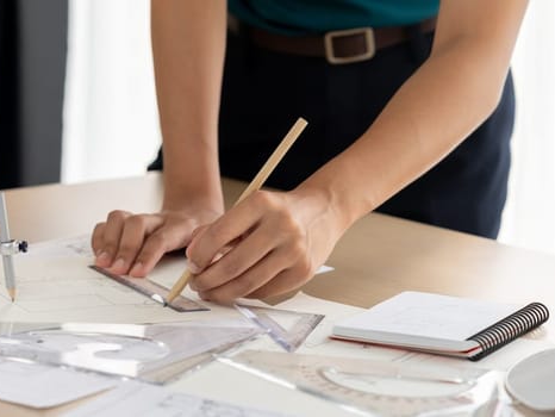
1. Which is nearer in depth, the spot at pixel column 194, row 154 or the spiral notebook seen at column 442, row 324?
the spiral notebook seen at column 442, row 324
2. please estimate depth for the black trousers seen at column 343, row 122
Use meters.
1.973 meters
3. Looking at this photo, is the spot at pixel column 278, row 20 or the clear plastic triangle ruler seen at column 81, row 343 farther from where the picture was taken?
the spot at pixel column 278, row 20
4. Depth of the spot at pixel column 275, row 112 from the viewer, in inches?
79.1 inches
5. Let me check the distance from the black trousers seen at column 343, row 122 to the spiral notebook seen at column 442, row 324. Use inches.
21.8 inches
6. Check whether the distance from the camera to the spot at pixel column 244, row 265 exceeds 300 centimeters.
nope
